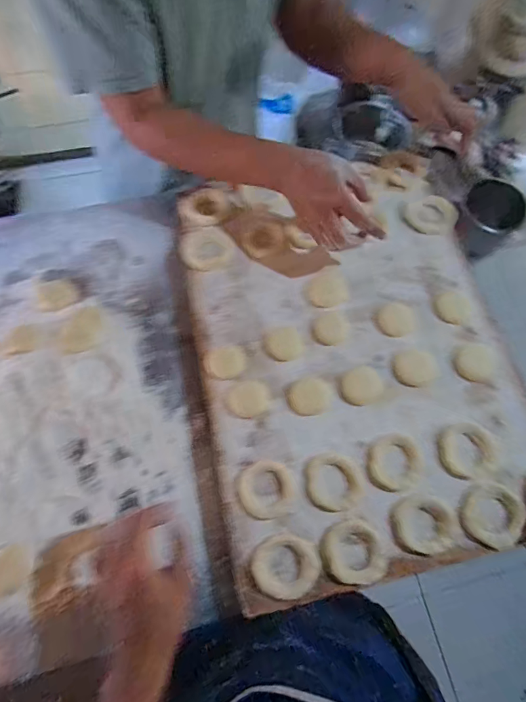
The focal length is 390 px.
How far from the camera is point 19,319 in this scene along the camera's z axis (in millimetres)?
564

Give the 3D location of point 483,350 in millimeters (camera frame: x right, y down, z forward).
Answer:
(299, 0, 526)

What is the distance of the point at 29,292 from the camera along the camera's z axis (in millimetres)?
584

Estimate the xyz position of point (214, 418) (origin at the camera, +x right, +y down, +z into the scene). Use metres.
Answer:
(-0.063, 0.086, 0.498)

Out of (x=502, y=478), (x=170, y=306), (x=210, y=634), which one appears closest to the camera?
(x=210, y=634)

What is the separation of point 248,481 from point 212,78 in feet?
2.01

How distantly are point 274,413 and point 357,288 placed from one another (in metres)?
0.22

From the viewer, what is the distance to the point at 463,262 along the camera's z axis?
58.2cm

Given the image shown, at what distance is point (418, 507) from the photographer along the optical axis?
462 millimetres

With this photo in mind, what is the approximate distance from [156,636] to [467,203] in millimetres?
1905

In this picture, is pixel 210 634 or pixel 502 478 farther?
pixel 502 478

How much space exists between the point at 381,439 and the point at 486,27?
1837 mm

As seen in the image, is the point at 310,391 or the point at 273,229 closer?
the point at 310,391

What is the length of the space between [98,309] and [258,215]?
283mm

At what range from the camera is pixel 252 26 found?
622mm

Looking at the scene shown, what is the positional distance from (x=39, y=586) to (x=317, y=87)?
5.811ft

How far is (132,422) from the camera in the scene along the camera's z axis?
1.732 feet

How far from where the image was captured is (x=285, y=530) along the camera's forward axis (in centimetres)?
44.5

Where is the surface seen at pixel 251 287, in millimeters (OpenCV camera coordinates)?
(-17, -92, 560)

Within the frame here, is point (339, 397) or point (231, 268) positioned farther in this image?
point (231, 268)

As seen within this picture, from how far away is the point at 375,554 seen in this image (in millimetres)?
443

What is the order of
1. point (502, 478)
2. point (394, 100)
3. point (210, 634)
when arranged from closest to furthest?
point (210, 634), point (502, 478), point (394, 100)

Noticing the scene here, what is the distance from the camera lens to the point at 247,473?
0.47 meters
